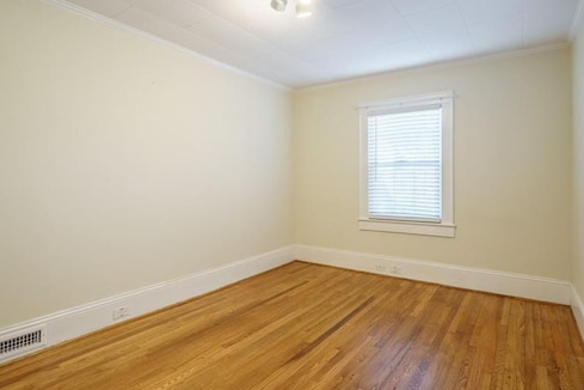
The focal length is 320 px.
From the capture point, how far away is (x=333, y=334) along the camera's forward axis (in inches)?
104

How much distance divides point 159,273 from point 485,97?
3.86 meters

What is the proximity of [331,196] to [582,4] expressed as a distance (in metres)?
3.28

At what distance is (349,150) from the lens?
4.37 metres

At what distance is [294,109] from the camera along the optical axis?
4862mm

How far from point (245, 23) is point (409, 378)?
295cm

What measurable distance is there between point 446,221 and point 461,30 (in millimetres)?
2045

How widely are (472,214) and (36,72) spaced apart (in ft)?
13.6

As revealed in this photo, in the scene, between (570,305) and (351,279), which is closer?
(570,305)

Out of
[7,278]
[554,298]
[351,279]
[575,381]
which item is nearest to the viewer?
[575,381]

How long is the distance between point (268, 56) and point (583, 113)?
2.96 m

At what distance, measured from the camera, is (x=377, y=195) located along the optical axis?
417 cm

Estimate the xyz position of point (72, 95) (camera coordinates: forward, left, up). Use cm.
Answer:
(269, 169, 79)

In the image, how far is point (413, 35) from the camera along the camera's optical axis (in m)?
2.80

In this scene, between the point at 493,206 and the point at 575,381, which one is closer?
the point at 575,381

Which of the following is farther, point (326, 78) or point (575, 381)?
point (326, 78)

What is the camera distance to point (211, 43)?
3.22 meters

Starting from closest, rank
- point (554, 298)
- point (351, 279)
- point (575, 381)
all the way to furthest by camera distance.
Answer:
point (575, 381) < point (554, 298) < point (351, 279)

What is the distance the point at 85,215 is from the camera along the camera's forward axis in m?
2.80

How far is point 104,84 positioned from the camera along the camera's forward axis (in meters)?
2.86

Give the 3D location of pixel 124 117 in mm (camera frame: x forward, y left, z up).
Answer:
(2997, 1454, 693)

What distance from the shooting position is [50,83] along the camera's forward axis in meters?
2.58

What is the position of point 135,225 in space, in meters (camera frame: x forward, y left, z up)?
(3.12, 1.39, -0.27)
